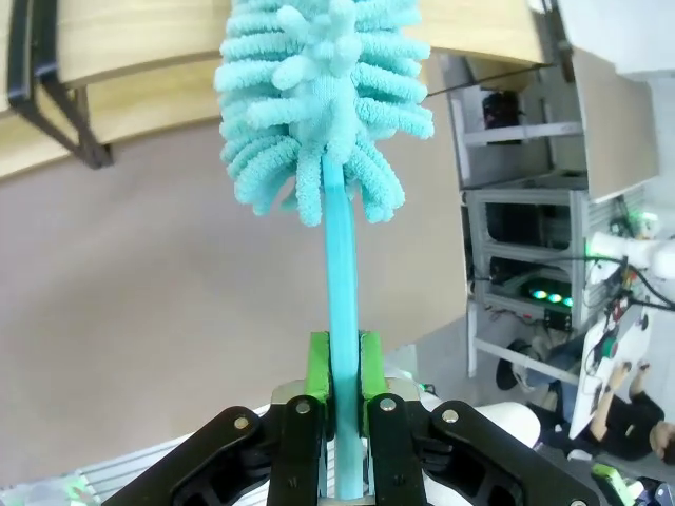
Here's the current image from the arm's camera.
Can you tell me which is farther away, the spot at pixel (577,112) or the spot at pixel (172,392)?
the spot at pixel (577,112)

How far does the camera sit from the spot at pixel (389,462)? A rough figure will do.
0.09 meters

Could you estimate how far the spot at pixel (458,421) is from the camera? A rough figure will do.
0.10 meters

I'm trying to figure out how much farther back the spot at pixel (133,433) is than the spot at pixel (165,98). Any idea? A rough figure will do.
0.17 meters

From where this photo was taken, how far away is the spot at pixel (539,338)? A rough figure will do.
2.44 meters

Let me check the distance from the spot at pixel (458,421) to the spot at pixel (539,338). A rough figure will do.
2.77 meters

